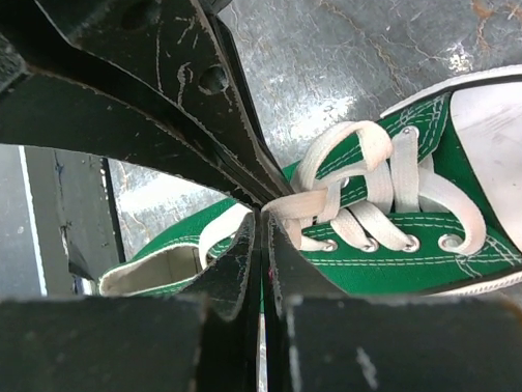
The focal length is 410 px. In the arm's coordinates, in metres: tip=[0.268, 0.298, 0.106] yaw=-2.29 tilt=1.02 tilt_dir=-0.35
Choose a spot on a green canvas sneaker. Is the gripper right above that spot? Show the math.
Green canvas sneaker: pixel (469, 192)
Spot straight below the gripper: (350, 211)
Error right in the picture ≈ 0.065 m
Error up in the picture ≈ 0.011 m
Picture right, in the arm's axes = (cos(yaw), sin(yaw)) = (cos(-2.29), sin(-2.29)) = (-0.659, -0.752)
Picture up, in the arm's axes = (-sin(yaw), cos(yaw)) = (0.752, -0.659)
Move = error right × picture right + error up × picture up = 0.065 × (-0.659, -0.752) + 0.011 × (0.752, -0.659) = (-0.035, -0.056) m
Target = tip + move = (0.268, 0.298) + (-0.035, -0.056) = (0.233, 0.242) m
Distance to move = √((-0.035)² + (-0.056)²) = 0.066 m
Lined up (within 0.02 m)? 0.066 ≥ 0.02, so no
